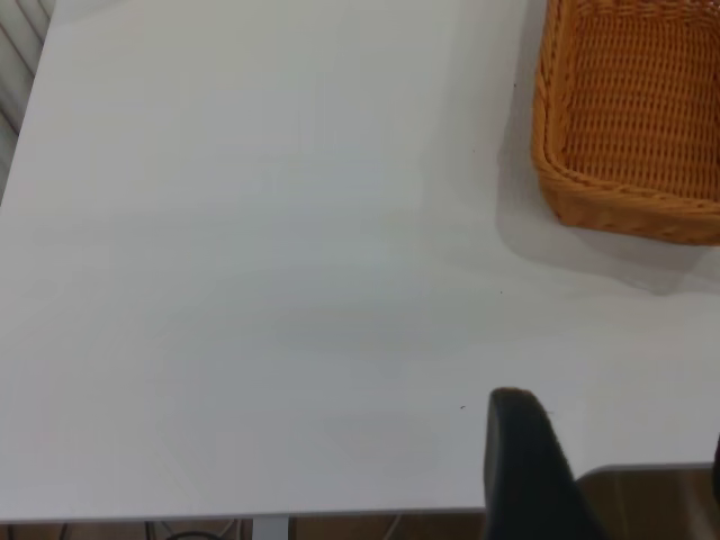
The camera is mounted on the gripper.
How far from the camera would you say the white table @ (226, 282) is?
52.5 centimeters
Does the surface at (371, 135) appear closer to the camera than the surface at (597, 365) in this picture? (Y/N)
N
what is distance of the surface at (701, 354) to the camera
49.4 centimeters
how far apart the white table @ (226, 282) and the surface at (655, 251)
33.0 centimeters
